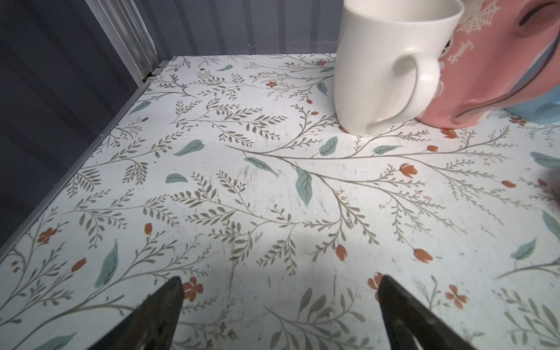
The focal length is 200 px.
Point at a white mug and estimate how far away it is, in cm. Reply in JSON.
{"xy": [395, 34], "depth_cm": 13.0}
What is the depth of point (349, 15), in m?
0.144
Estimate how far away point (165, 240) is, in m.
0.156
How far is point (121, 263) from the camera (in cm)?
14.7
